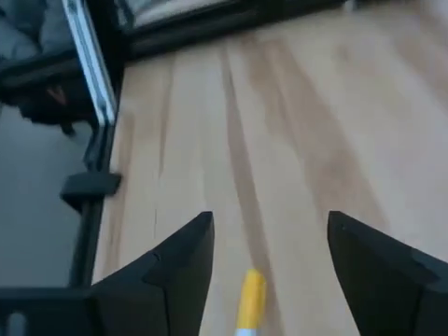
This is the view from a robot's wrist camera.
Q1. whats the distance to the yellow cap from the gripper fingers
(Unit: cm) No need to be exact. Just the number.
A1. 11

